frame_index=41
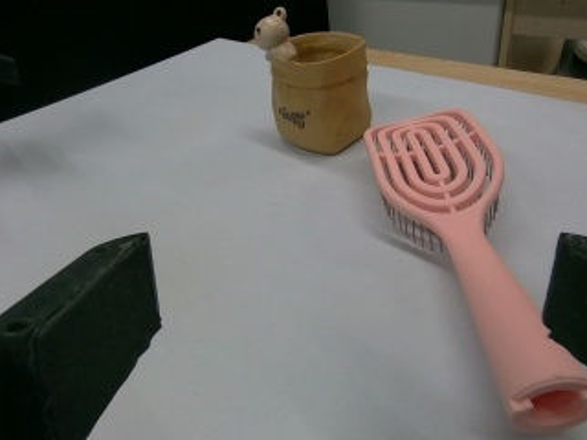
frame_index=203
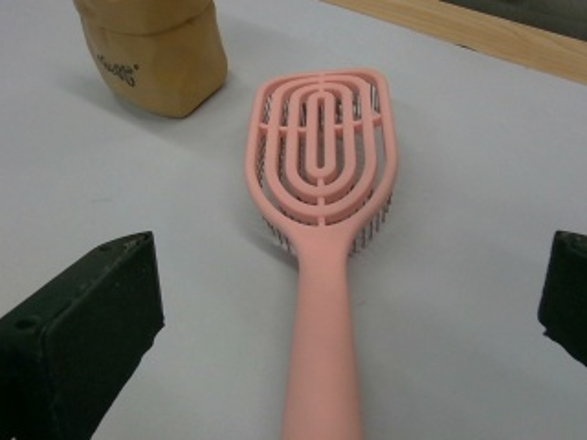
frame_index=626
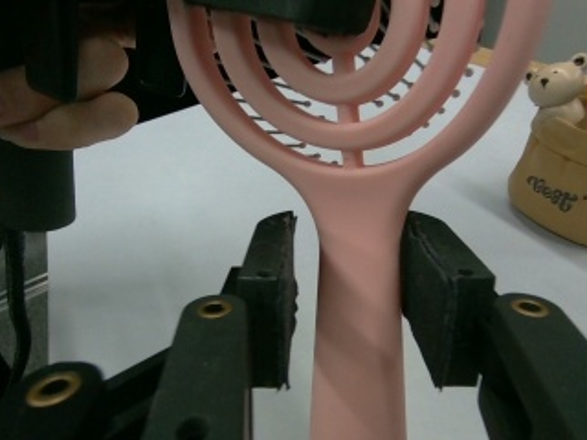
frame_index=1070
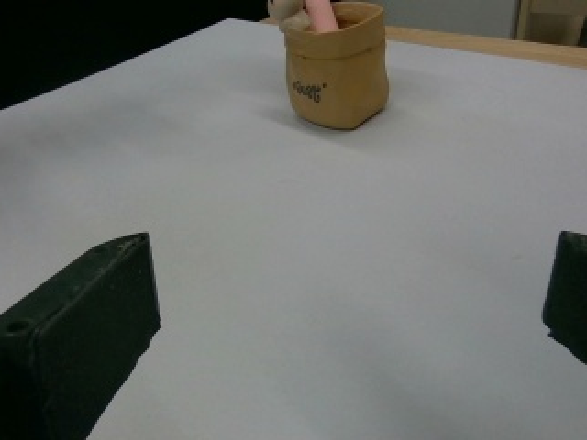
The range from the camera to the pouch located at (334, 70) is 28.7 cm.
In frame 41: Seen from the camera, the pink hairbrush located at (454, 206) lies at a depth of 21.2 cm.
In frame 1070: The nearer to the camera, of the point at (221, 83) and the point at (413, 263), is the point at (413, 263).
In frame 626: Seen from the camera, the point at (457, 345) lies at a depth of 7.1 cm.
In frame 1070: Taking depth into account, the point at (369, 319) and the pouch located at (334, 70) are 18.6 cm apart.
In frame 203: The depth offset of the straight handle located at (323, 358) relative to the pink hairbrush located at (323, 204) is -3.8 cm.
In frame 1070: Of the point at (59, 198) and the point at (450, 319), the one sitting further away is the point at (59, 198).
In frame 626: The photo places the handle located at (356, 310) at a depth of 8.7 cm.
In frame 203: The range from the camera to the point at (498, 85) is 26.6 cm.
